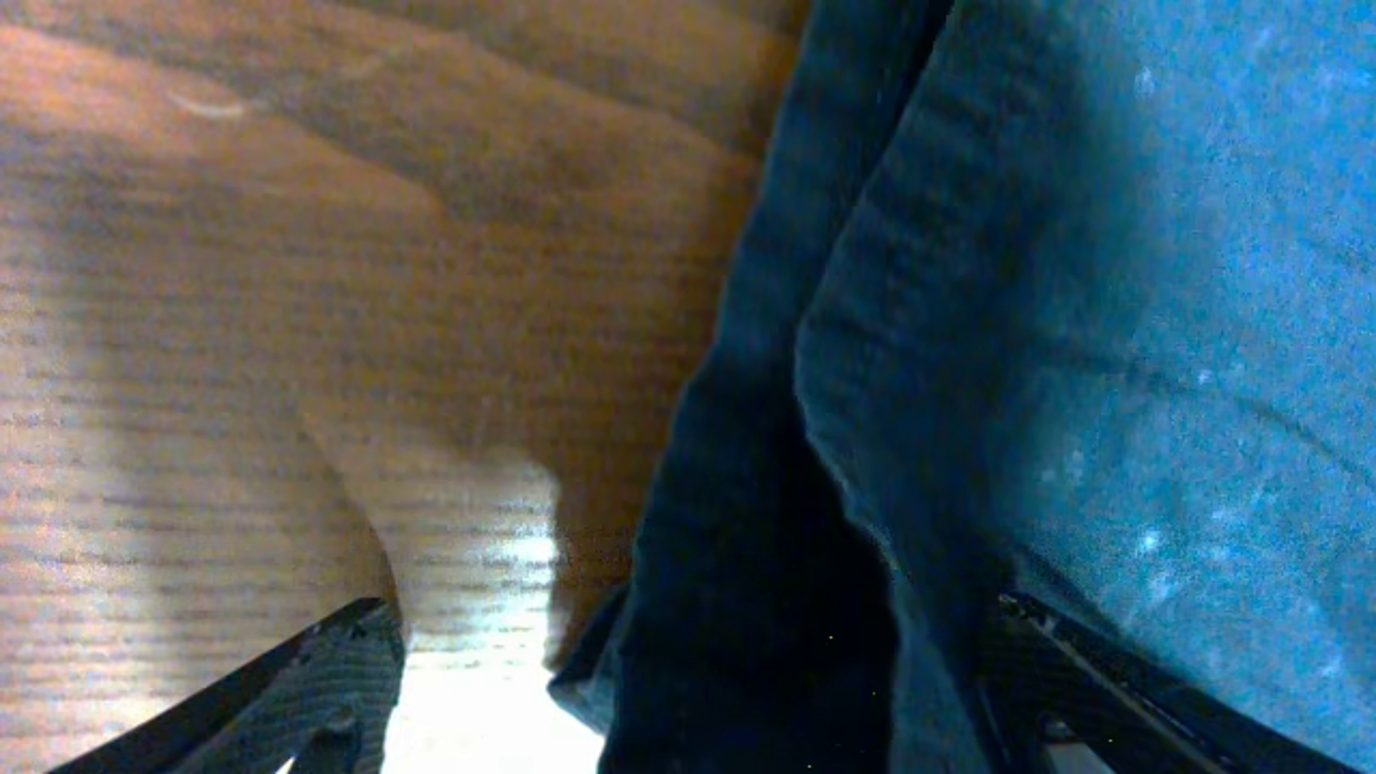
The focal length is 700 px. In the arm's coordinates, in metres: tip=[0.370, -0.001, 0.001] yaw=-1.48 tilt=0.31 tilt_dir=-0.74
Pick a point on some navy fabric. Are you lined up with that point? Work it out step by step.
Navy fabric: pixel (1035, 379)
Spot straight below the gripper: (669, 590)
Gap right in the image ~ 0.060 m
Gap up in the image ~ 0.031 m
Image right, in the arm's axes = (cos(yaw), sin(yaw)) = (cos(-1.48), sin(-1.48)) = (0.091, -0.996)
Image up, in the arm's axes = (-sin(yaw), cos(yaw)) = (0.996, 0.091)
Move = gap right * image right + gap up * image up = 0.060 * (0.091, -0.996) + 0.031 * (0.996, 0.091) = (0.036, -0.057) m
Target = tip + move = (0.370, -0.001) + (0.036, -0.057) = (0.406, -0.058) m
Distance to move = sqrt(0.036**2 + (-0.057)**2) = 0.067 m
Lined up (within 0.02 m)? 0.067 >= 0.02, so no
